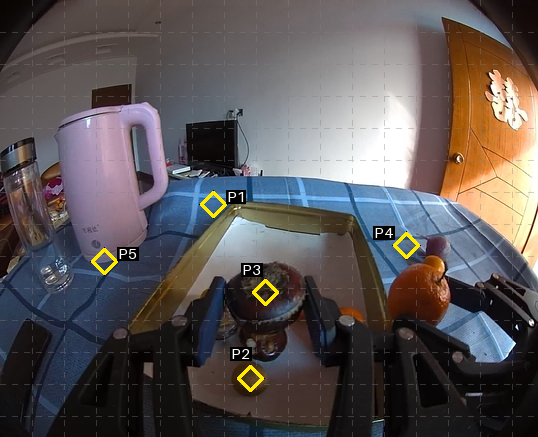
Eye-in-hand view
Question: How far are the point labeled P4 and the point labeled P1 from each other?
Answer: Roughly 36.9 cm.

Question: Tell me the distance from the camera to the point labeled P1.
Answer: The point labeled P1 sits about 37.3 cm away.

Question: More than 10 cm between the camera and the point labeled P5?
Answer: Yep.

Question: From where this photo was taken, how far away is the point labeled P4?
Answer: The depth is 31.1 cm.

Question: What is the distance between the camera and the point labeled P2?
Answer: Somewhere near 11.2 cm.

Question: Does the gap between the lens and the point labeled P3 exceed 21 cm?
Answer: Nope.

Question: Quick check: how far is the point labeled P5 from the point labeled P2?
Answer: Around 27.7 cm.

